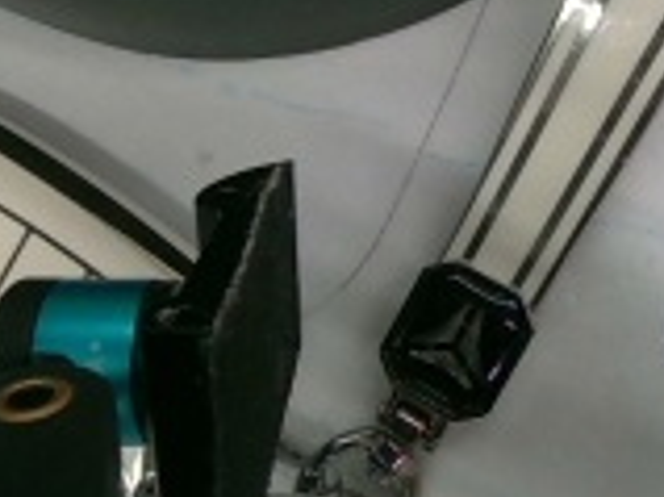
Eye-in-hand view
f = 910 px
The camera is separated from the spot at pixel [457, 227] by 0.116 m.
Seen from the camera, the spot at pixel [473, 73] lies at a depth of 0.123 m.
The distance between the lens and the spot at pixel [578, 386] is 0.118 m.
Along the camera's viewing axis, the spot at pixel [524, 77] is 0.122 m out.
